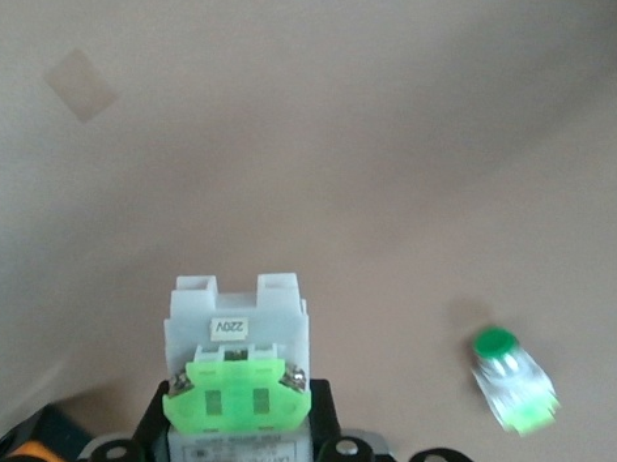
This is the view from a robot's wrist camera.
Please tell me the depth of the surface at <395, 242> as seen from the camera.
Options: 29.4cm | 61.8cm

29.4cm

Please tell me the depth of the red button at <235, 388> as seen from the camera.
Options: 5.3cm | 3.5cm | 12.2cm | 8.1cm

12.2cm

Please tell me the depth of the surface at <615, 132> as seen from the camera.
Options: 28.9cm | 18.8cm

28.9cm

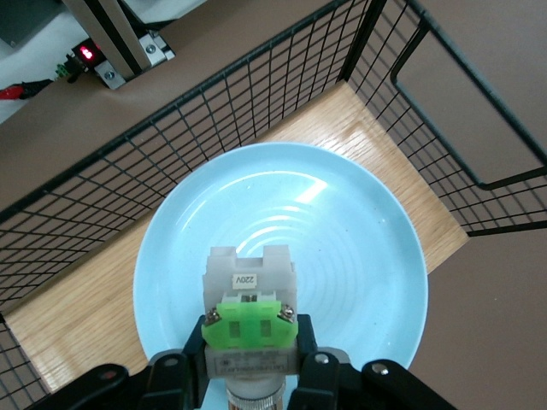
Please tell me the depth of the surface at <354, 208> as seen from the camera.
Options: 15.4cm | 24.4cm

24.4cm

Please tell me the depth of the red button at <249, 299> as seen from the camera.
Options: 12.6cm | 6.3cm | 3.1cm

12.6cm

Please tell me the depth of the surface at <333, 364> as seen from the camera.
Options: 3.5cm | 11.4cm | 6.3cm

11.4cm

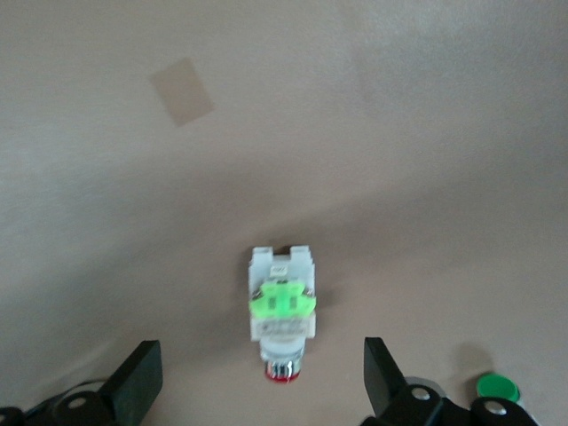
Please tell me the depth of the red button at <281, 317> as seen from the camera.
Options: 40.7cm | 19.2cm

19.2cm

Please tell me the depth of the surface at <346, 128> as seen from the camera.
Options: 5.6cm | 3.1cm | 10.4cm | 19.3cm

19.3cm

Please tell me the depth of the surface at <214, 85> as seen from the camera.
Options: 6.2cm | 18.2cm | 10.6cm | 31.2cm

18.2cm

